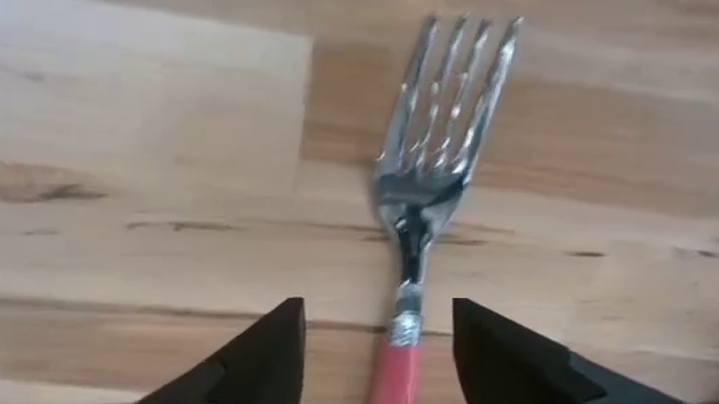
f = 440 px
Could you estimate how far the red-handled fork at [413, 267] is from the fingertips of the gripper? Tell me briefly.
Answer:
Close to 32 millimeters.
